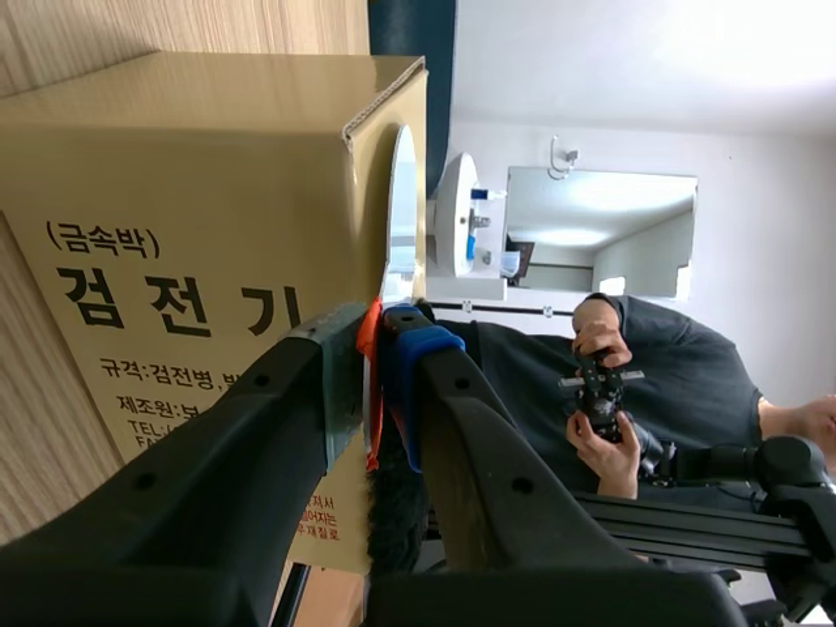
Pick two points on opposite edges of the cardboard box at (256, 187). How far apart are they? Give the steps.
True size ≈ 13.6 cm
Edges: (41, 291), (424, 108)
Size in pixels = √((424 - 41)² + (291 - 108)²) = 424 px
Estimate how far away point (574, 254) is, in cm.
289.9
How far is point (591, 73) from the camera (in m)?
2.088
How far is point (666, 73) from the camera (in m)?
2.018
